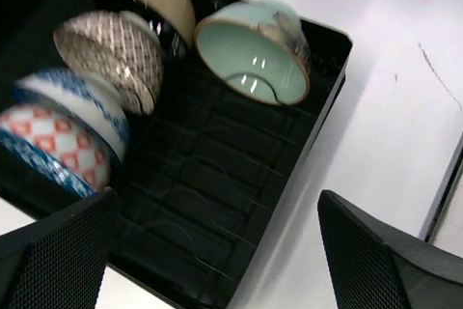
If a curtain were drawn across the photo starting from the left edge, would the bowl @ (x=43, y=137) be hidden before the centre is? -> yes
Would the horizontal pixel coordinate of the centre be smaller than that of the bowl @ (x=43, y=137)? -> no
